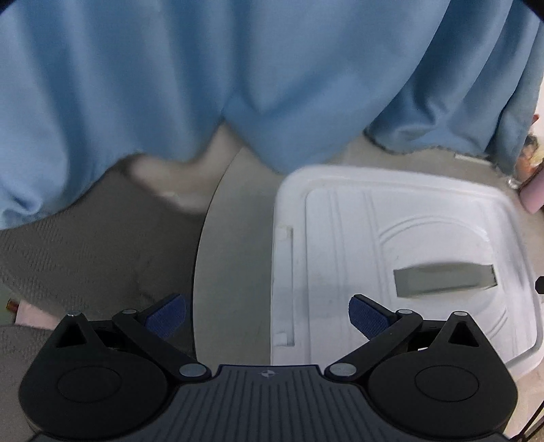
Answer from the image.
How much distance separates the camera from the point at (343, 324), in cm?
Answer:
Around 17.8 cm
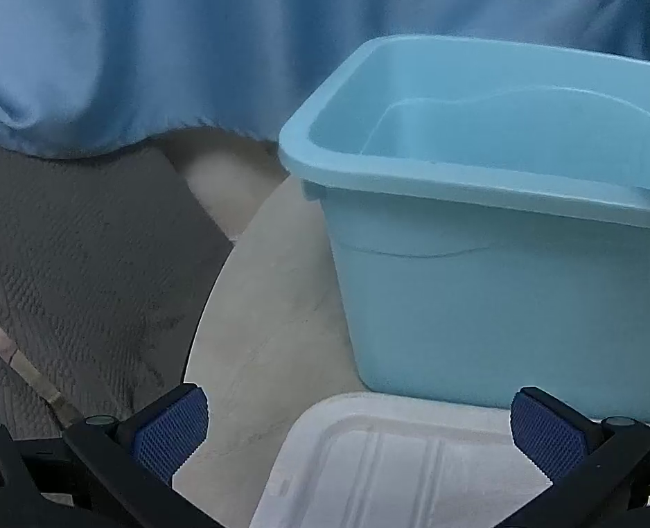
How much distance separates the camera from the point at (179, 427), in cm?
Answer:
Around 12.1 cm
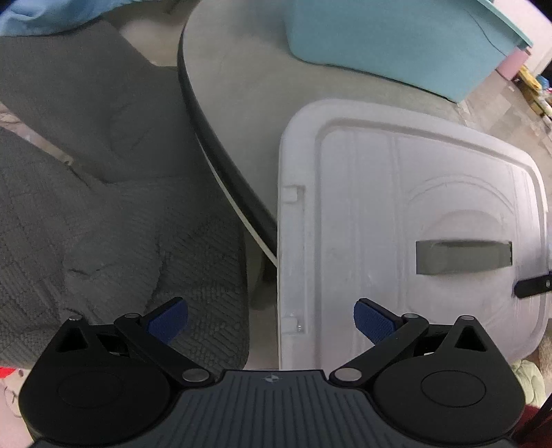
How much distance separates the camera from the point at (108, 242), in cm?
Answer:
Around 43.9 cm
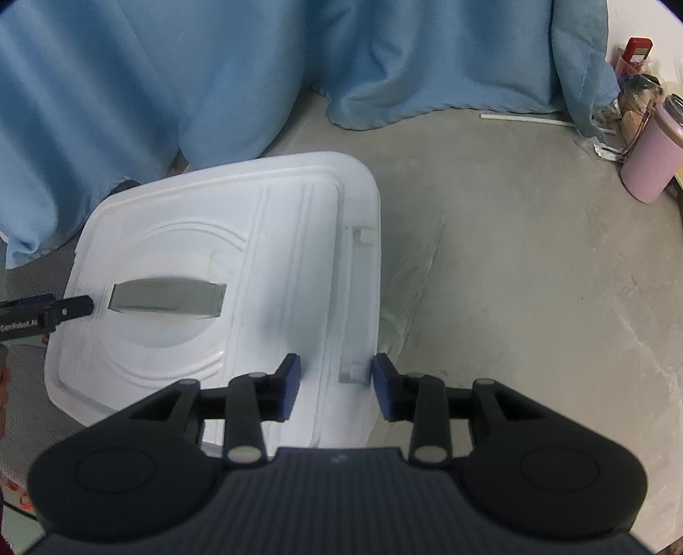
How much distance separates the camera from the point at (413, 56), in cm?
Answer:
Around 34.3 cm
